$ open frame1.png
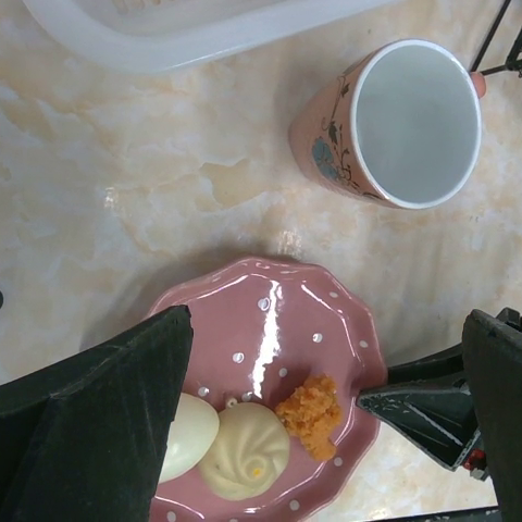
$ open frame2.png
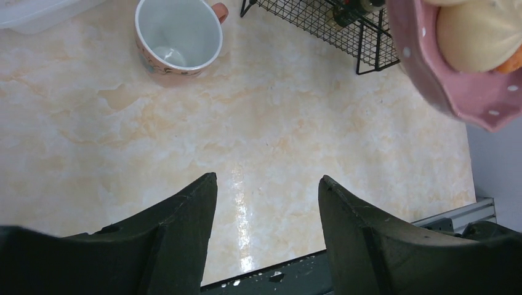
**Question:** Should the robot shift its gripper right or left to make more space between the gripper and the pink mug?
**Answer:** right

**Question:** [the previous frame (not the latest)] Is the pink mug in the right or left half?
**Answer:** right

